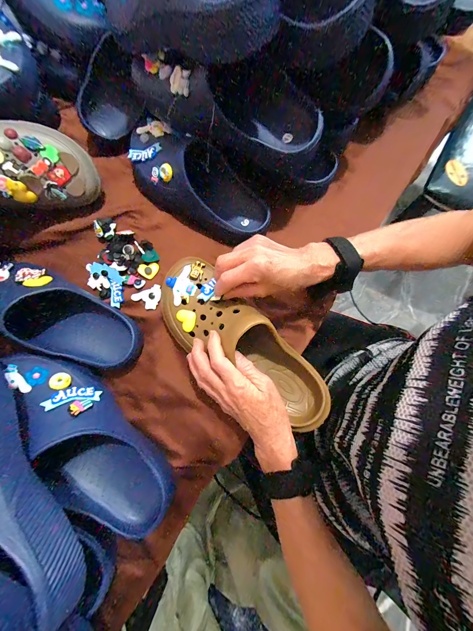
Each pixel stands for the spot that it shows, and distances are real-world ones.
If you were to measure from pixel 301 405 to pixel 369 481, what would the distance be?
0.507 ft

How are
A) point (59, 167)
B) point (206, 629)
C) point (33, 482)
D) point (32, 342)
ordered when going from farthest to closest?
point (206, 629) → point (59, 167) → point (32, 342) → point (33, 482)

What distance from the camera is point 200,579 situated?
2.237 ft

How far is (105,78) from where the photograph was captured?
1.301ft

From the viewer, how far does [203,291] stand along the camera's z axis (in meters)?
0.350

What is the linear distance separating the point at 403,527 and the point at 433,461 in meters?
0.049

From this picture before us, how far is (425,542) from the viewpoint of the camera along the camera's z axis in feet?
0.517

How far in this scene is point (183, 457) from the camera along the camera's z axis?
0.363 meters

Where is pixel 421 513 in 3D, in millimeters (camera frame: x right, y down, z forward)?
(123, 131, 164)

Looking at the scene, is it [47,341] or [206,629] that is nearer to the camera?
[47,341]

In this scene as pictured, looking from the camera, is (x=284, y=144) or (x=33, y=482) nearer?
(x=33, y=482)

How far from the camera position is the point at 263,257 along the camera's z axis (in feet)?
0.925

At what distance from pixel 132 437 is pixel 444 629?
0.345 metres

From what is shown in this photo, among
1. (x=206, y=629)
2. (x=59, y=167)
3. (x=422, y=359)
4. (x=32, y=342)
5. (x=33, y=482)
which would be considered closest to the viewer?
(x=422, y=359)

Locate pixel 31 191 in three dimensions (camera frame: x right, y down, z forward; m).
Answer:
(-0.306, -0.186, 0.372)

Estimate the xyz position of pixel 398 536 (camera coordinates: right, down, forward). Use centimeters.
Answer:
(11.4, 15.4, 17.4)

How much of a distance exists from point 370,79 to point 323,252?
25.4 cm

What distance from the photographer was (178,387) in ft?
1.263

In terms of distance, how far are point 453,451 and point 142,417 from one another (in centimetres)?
35.5

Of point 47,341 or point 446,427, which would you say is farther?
point 47,341

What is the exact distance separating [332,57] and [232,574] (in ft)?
3.670

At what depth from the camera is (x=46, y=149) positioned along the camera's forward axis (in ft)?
1.200

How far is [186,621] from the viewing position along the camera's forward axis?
0.628m
